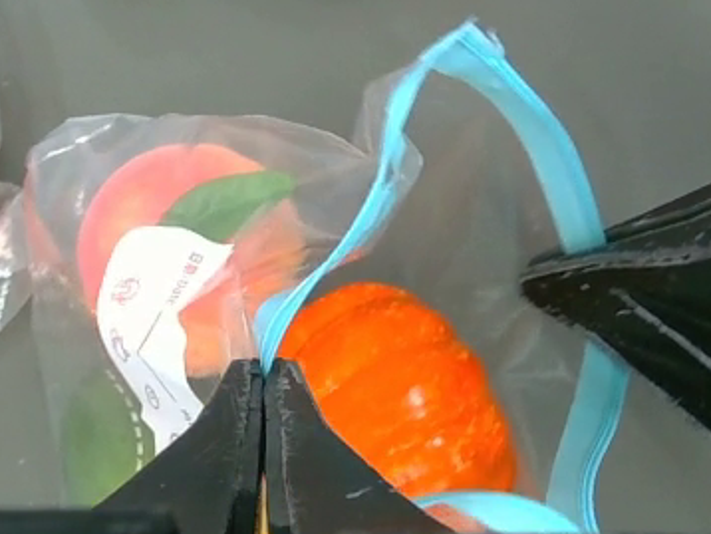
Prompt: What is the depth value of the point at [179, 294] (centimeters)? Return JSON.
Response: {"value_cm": 17.4}

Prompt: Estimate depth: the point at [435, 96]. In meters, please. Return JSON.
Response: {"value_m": 0.330}

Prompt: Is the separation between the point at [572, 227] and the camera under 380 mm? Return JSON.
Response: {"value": true}

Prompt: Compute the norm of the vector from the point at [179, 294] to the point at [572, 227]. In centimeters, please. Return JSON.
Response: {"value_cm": 12.2}

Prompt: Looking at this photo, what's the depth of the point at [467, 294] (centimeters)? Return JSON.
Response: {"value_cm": 30.4}

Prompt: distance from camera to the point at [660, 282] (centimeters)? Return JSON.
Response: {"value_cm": 21.6}

